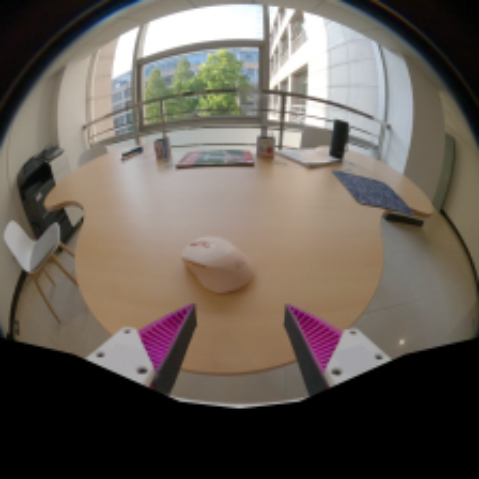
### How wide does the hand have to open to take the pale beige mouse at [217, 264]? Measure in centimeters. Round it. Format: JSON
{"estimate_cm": 9}

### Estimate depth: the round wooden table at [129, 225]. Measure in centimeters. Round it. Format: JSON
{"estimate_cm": 35}

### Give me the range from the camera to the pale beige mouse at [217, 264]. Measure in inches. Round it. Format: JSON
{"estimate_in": 9}

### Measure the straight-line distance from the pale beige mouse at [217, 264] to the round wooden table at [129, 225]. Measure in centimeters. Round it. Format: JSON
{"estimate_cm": 25}

